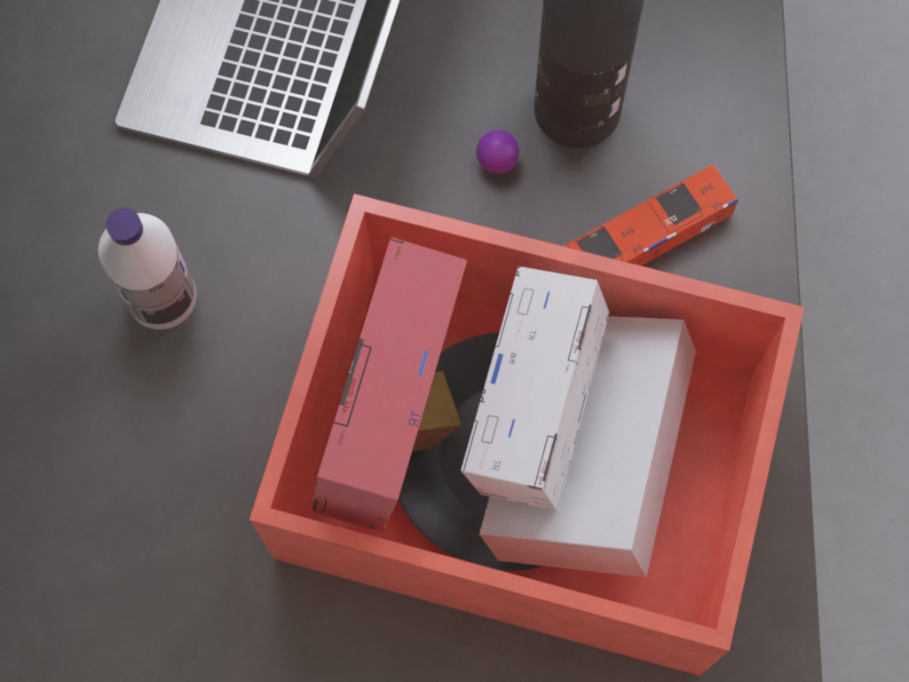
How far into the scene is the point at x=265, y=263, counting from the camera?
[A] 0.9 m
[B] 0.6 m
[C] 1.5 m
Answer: C
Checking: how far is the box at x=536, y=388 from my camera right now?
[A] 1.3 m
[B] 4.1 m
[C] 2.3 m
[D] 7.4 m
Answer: A
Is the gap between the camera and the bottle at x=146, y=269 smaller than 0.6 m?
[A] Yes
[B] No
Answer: B
